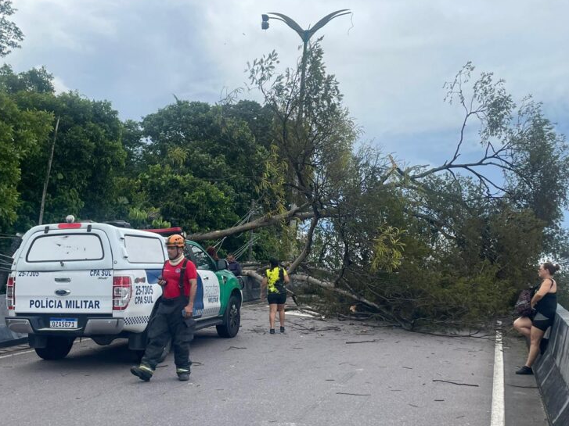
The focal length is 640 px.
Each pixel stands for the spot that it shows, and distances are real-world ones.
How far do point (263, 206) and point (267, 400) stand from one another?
41.2 feet

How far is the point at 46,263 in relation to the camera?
8789 mm

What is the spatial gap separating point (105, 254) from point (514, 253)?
10.5 metres

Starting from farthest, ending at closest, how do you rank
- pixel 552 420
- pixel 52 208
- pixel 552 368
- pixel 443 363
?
pixel 52 208, pixel 443 363, pixel 552 368, pixel 552 420

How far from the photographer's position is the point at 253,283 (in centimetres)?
2341

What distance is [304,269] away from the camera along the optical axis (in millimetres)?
16564

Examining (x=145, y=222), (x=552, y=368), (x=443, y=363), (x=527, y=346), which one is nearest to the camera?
(x=552, y=368)

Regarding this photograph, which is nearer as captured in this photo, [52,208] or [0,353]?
[0,353]

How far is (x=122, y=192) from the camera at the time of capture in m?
22.5

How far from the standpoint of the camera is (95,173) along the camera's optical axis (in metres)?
18.5

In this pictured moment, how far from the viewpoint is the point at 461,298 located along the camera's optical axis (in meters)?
13.3

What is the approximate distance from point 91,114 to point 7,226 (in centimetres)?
428

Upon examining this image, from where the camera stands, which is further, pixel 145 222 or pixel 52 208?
pixel 145 222

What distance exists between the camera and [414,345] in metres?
12.1

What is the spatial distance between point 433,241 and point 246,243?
11.7 meters

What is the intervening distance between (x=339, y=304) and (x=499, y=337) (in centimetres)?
384

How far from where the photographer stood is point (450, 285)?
45.4 feet

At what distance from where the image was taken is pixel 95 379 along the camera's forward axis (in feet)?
26.7

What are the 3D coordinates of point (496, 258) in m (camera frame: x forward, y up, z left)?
(15.61, -1.10, -5.16)

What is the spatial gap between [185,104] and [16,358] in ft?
82.5

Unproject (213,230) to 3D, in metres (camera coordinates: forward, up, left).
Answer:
(24.11, -0.65, 2.68)

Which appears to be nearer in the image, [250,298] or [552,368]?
[552,368]

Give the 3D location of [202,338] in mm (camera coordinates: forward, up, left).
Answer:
(12313, -2426, 1582)
